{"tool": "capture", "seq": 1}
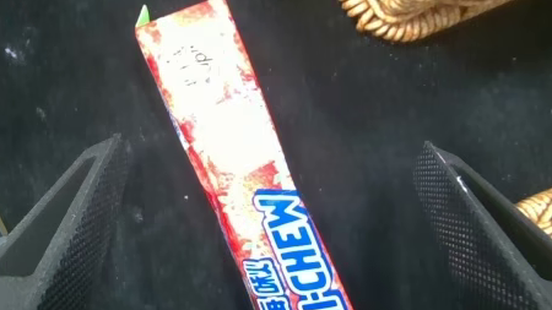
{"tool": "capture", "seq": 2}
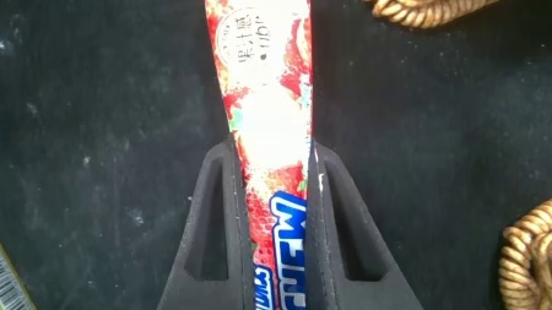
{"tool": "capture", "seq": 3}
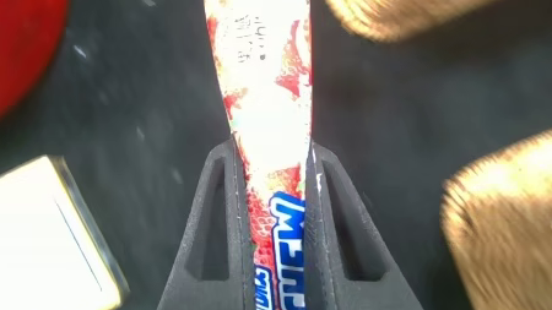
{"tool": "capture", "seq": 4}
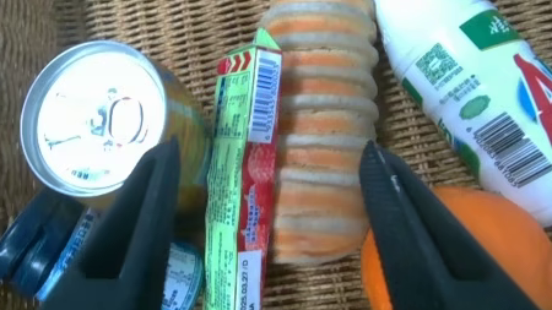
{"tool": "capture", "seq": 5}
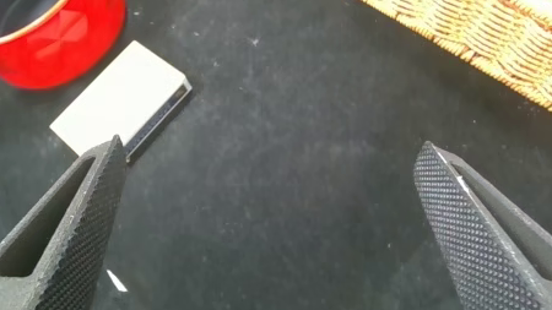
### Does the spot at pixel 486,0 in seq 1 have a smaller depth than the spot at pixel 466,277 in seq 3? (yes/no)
Yes

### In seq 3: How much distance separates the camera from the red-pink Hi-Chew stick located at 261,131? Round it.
10 cm

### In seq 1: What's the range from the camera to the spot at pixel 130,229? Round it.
12 cm

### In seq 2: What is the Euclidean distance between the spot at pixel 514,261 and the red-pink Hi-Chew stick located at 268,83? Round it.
10 cm

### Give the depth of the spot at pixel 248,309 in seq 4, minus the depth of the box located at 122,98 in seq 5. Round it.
-12 cm

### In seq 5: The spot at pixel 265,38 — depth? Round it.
32 cm

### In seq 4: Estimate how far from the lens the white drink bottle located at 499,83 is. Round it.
18 cm

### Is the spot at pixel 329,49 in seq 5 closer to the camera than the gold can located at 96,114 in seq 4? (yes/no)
No

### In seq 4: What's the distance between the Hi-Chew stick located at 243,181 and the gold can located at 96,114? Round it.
6 cm

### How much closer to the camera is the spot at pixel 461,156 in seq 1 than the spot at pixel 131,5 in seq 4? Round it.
11 cm

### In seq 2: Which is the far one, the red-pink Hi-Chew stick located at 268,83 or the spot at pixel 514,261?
The spot at pixel 514,261

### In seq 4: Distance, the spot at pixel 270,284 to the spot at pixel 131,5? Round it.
19 cm

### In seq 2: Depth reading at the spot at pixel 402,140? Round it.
13 cm

